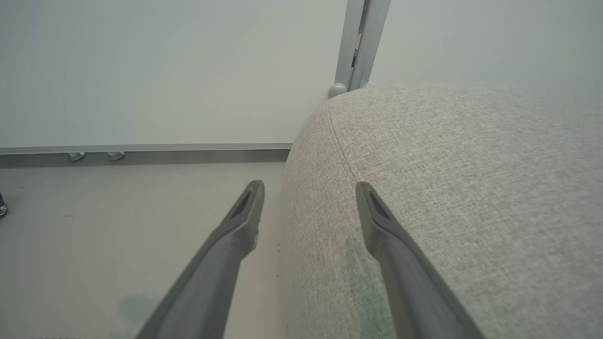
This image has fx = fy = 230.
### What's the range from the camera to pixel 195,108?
About 51.3 cm from the camera.

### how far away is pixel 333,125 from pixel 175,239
~40.1 cm

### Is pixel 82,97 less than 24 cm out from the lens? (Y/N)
N

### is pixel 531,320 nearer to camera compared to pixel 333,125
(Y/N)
Y

